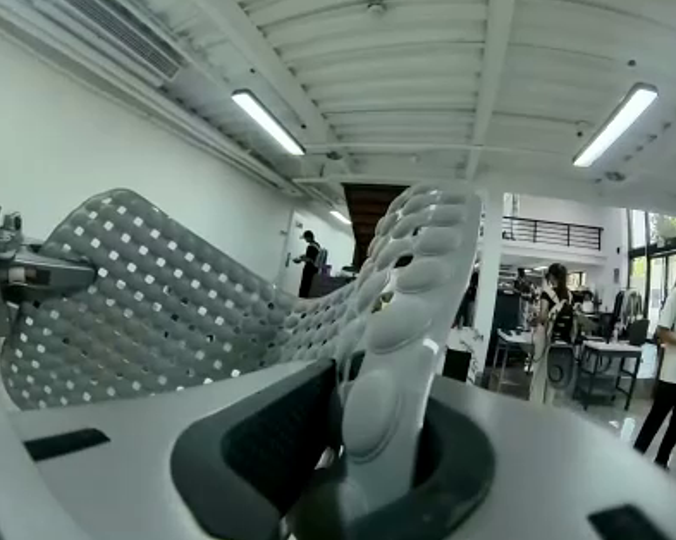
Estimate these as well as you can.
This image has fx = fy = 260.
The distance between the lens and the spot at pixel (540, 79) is 130.8 centimeters.
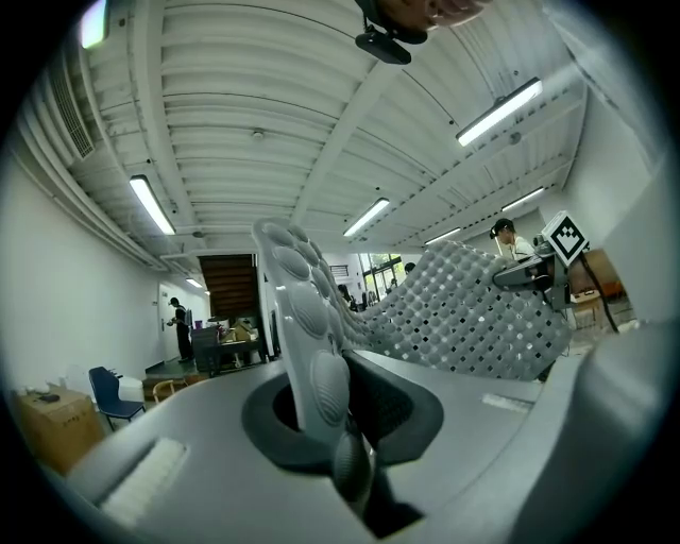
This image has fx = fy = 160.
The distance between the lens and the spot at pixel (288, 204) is 234.8 centimeters.
